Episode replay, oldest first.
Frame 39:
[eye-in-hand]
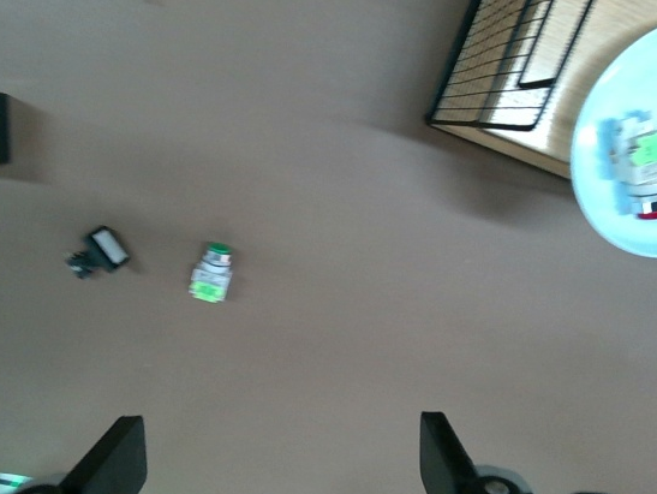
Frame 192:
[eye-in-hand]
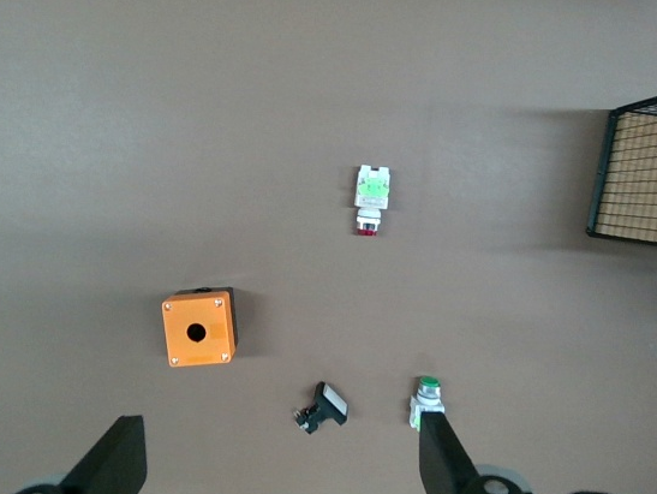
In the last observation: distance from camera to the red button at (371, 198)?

55.0 cm

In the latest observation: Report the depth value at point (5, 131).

54.4 cm

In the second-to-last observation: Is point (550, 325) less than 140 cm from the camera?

yes

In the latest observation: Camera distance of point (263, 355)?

59.3 cm

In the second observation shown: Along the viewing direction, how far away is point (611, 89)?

57.4 cm

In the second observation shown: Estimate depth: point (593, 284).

60.2 cm

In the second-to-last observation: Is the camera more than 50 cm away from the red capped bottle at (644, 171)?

no

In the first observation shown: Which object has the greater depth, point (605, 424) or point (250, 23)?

point (605, 424)

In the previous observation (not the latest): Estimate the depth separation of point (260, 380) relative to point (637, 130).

24.0 cm

